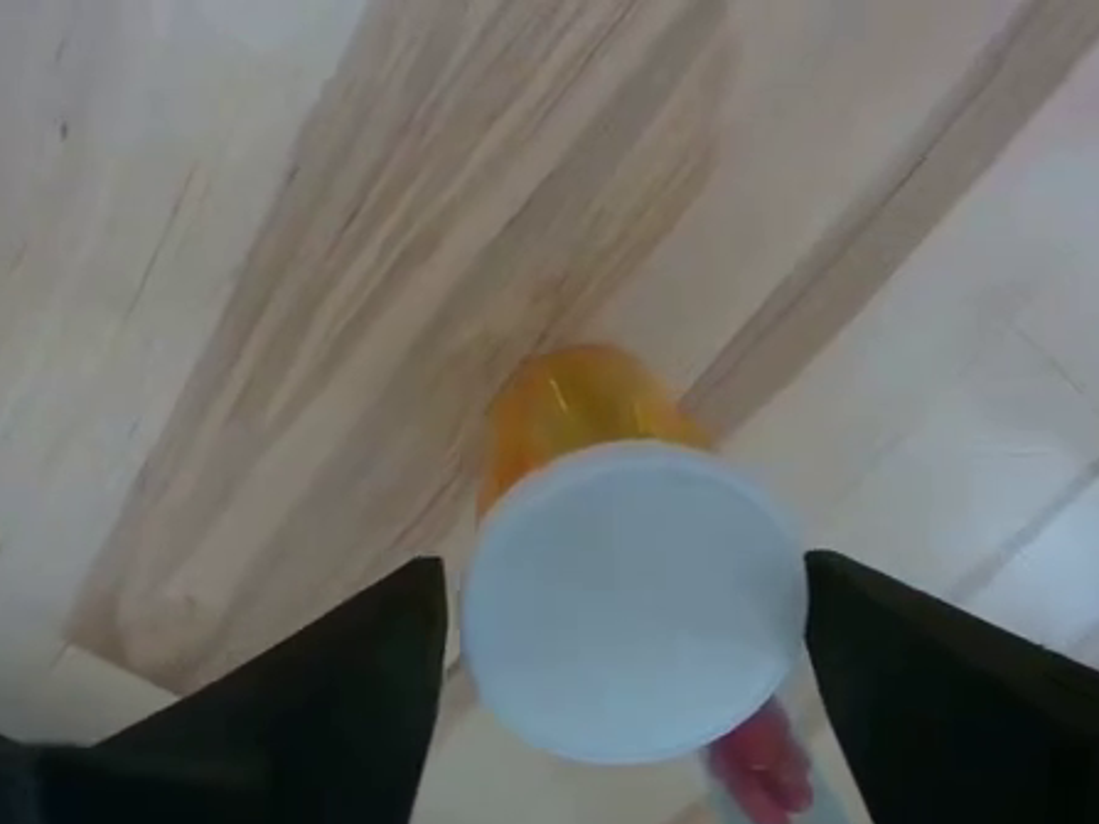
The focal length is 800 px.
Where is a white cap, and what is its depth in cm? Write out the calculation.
Pixel: (633, 594)
Opposite edges: (634, 441), (634, 763)
Size in pixels = 763 − 441 = 322 px
True size ≈ 4.6 cm
Distance = focal length × true size ÷ size in pixels = 800 × 4.6 ÷ 322 = 11.4 cm
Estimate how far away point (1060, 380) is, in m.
0.167
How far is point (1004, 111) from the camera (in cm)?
14.6
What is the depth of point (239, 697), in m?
0.067
